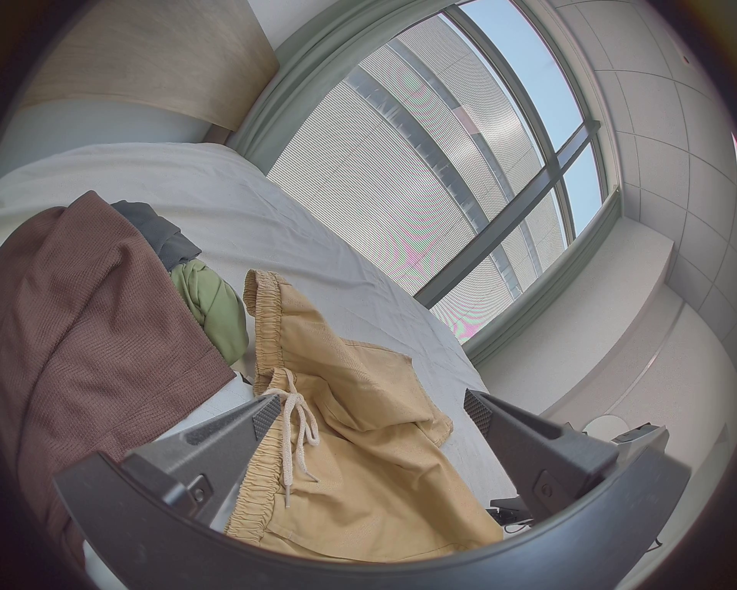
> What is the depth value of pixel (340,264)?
Around 70.7 cm.
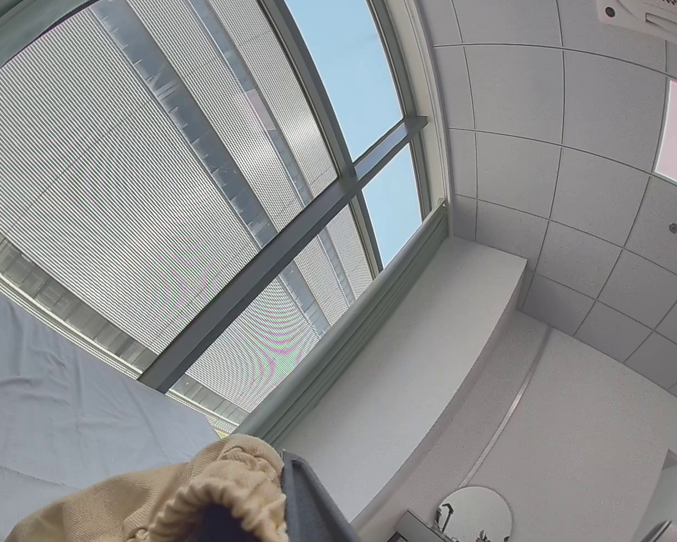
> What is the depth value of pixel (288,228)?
Around 161.2 cm.
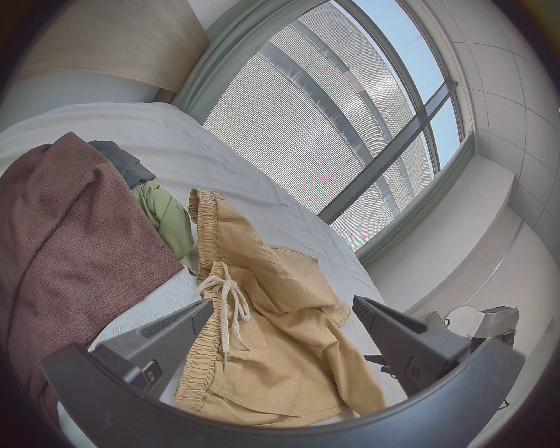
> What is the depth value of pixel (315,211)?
Around 152.3 cm.
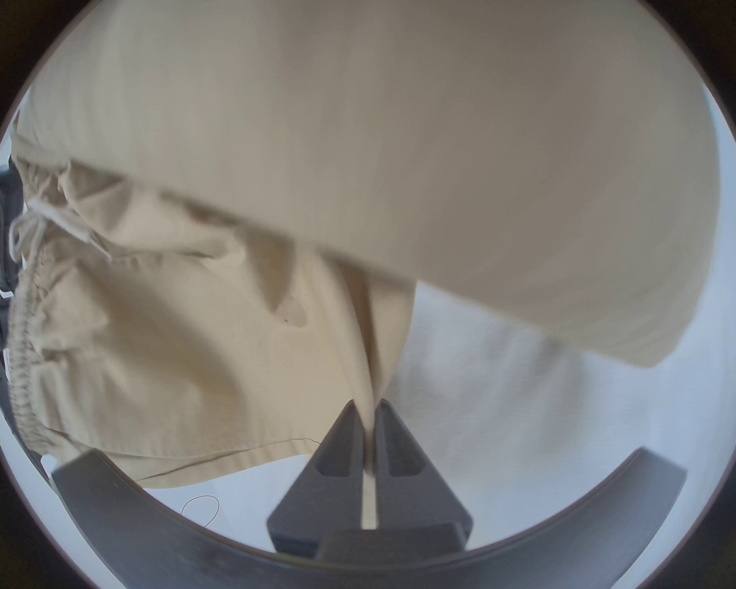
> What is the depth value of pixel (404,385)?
Around 12.1 cm.
